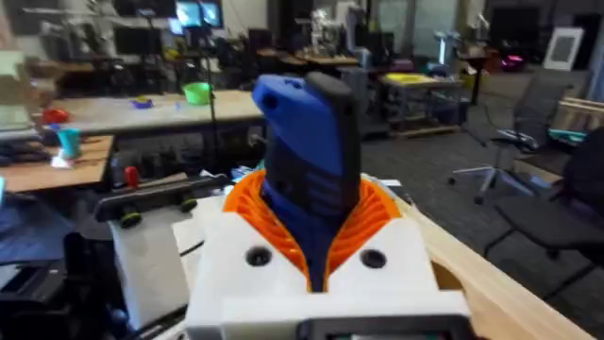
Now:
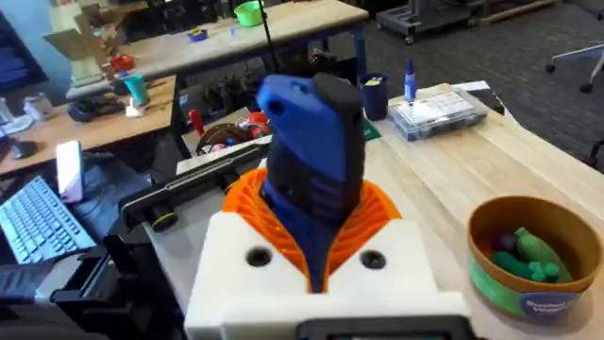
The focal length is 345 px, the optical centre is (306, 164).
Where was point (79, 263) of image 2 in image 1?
[17, 271]
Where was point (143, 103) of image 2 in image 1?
[73, 156]
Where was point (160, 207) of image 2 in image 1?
[130, 207]
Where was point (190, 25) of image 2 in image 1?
[136, 94]
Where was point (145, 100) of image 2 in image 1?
[76, 154]
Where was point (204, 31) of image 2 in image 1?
[149, 101]
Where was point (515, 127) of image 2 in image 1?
[417, 212]
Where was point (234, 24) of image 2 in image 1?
[180, 99]
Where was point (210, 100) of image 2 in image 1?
[142, 167]
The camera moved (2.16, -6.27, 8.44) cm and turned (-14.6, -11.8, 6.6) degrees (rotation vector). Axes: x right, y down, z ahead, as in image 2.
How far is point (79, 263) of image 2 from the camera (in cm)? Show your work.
In image 1: (17, 271)
Lens distortion: small
Corrected for the turn = (17, 271) rotated by (14.6, 11.8, -6.6) degrees = (138, 195)
Parallax in y = 195 - 263 = -68 px
Pixels from centre = 195 - 164 = 31 px
Depth = (focal length × move down - pixels from centre × move ahead) / parallax = (345 × (-6.27) - 31 × 8.44) / (-68) = (-2163.15 - 261.64) / (-68) = -2424.79 / (-68) = 35.7 cm
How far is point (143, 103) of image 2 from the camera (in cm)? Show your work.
In image 1: (73, 156)
Lens distortion: small
Corrected for the turn = (73, 156) rotated by (14.6, 11.8, -6.6) degrees = (156, 93)
Parallax in x = 156 - 143 = 13 px
Pixels from centre = 156 - 306 = -150 px
Depth = (focal length × move right - pixels from centre × move ahead) / parallax = (345 × 2.16 - (-150) × 8.44) / 13 = (745.2 - (-1266)) / 13 = 2011.2 / 13 = 154.7 cm
